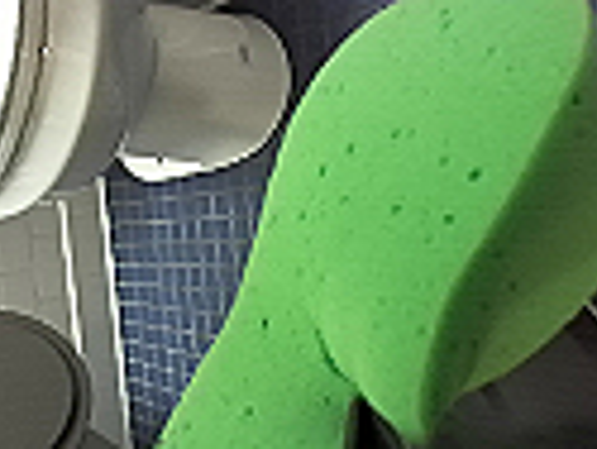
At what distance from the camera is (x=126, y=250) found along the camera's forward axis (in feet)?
3.67

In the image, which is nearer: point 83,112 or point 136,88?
point 83,112

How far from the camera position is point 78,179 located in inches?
21.61

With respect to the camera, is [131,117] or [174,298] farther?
[174,298]

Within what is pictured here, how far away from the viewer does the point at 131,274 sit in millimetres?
1115

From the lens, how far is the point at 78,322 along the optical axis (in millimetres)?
1103

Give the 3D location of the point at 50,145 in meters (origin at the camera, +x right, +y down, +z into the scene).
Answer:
(-0.260, -0.083, 0.449)

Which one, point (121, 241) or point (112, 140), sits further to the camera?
point (121, 241)

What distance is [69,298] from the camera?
42.95 inches

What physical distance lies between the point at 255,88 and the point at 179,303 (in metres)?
0.55

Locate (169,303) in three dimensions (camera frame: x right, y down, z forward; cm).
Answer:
(-31.1, 19.2, 102.5)

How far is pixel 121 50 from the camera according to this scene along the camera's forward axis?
0.45 metres

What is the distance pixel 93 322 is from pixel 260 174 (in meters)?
0.67

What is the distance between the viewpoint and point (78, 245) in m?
1.11

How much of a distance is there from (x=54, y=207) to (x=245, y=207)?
562mm

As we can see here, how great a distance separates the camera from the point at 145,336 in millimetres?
1100

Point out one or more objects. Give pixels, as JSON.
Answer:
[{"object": "sponge", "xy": [432, 217]}]

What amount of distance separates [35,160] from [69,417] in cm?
30.3
